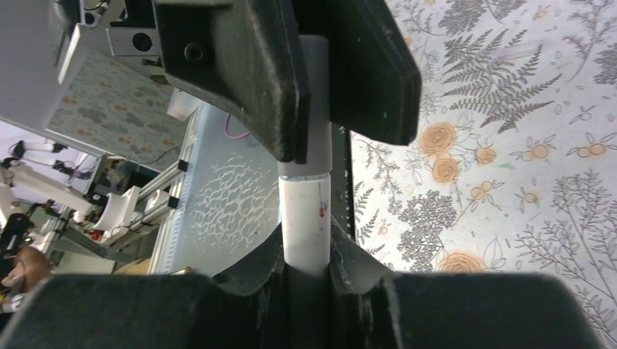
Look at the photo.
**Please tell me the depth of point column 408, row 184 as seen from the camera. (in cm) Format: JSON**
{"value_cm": 34.8}

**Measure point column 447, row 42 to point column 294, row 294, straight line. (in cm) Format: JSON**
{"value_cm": 39.8}

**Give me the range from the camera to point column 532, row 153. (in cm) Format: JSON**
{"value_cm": 27.3}

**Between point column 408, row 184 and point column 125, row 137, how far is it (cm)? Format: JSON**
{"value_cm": 223.3}

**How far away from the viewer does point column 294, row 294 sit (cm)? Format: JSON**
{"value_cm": 9.3}

